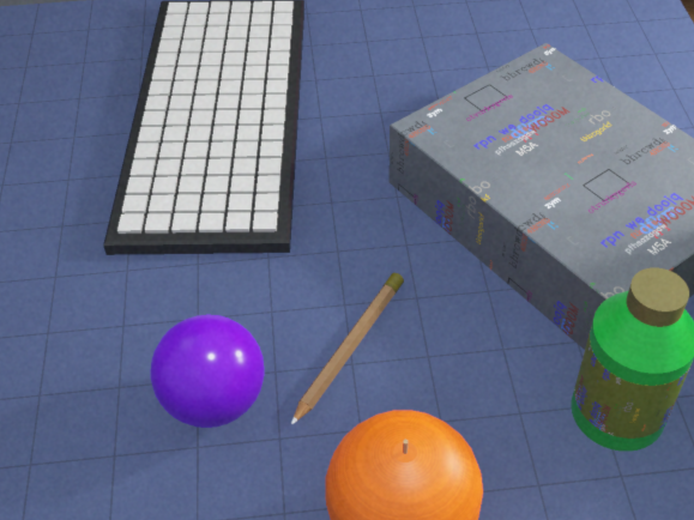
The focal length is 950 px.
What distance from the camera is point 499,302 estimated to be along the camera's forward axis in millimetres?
643

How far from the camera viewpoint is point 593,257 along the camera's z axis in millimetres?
591

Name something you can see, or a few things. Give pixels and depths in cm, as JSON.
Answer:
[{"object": "box", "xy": [571, 186], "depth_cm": 63.4}, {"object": "bottle", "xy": [635, 362], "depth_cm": 50.6}, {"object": "ball", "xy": [207, 370], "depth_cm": 53.8}, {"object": "pencil", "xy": [348, 346], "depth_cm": 61.0}]

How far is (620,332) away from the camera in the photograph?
1.670 ft

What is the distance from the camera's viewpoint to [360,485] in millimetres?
478

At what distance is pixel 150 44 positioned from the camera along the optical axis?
0.847 meters

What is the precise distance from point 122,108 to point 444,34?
288 mm

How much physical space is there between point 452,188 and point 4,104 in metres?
0.392

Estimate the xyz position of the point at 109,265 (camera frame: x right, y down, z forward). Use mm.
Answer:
(-167, 4, 674)

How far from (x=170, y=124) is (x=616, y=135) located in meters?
0.338

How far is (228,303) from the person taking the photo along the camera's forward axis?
649mm

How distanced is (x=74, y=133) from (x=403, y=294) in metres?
0.309

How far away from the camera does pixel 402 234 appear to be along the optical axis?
68.8 centimetres

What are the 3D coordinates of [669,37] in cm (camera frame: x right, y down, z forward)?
(28.6, -19.7, 83.9)

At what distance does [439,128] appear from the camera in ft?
2.216
